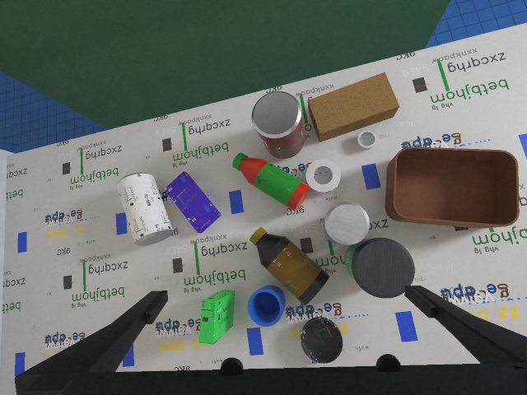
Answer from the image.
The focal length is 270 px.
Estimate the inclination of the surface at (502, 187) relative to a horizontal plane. Around 90 deg
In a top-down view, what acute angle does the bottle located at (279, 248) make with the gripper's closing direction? Around 43 deg
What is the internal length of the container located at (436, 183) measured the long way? Around 6.0 inches
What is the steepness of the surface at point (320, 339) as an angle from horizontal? Around 0 deg
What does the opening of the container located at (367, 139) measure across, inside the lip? Around 1.0 inches
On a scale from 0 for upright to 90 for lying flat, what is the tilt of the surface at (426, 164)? Around 90 deg
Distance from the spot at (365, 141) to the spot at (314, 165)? Around 3.9 inches
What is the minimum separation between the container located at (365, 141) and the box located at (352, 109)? Around 0.4 inches
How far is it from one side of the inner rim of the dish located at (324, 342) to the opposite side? Around 2.4 inches
